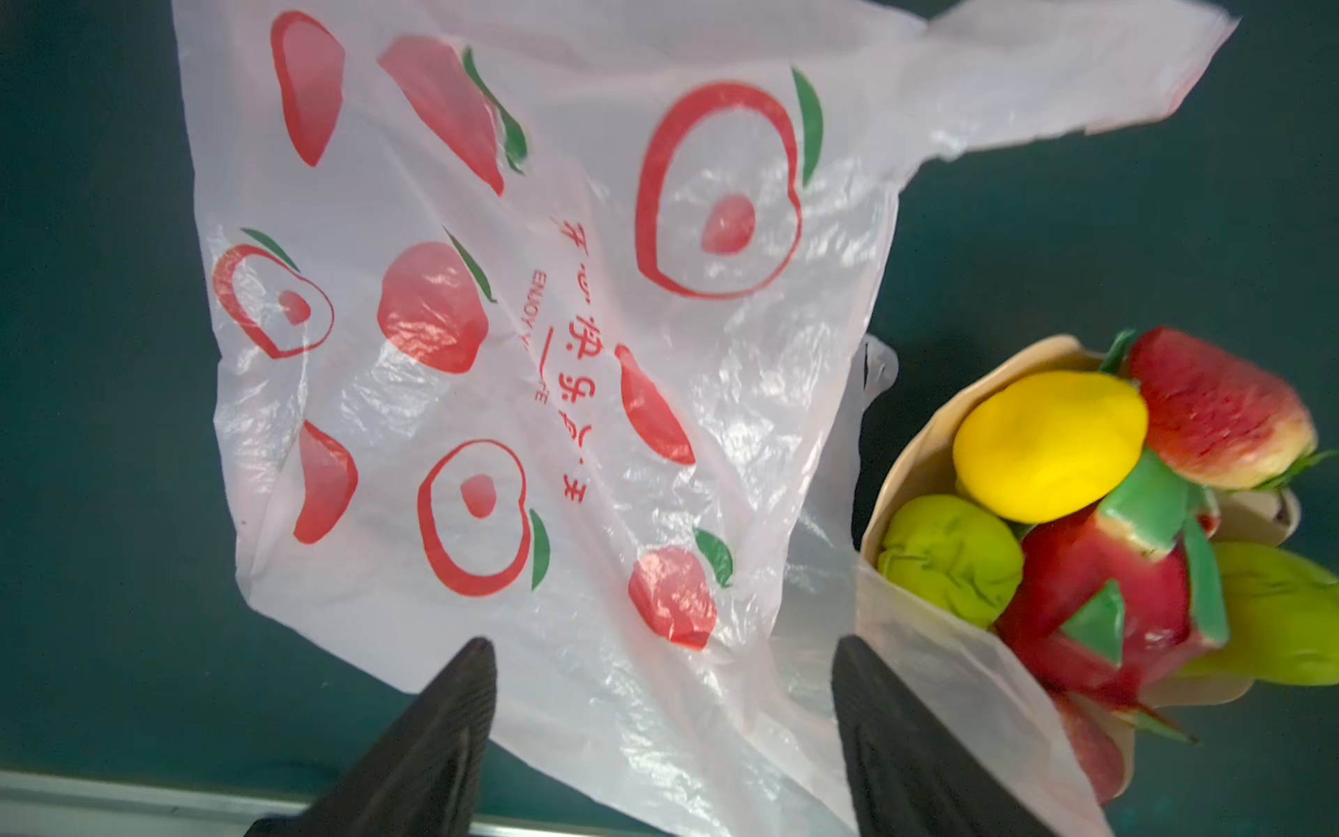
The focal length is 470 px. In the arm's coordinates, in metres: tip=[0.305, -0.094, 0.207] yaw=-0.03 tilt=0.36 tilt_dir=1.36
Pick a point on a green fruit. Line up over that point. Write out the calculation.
Green fruit: at (950, 556)
Spot straight below the gripper: (630, 465)
Error right in the image ≈ 0.156 m
Error up in the image ≈ -0.028 m
Image right, in the arm's axes = (cos(yaw), sin(yaw)) = (cos(-0.03), sin(-0.03)) = (1.000, -0.030)
Image up, in the arm's axes = (-sin(yaw), cos(yaw)) = (0.030, 1.000)
Move = error right × image right + error up × image up = 0.156 × (1.000, -0.030) + (-0.028) × (0.030, 1.000) = (0.155, -0.033) m
Goal = tip + move = (0.305, -0.094) + (0.155, -0.033) = (0.460, -0.127) m
Length of the move = √(0.155² + (-0.033)²) = 0.158 m
Already lined up (within 0.02 m)? 0.158 ≥ 0.02, so no
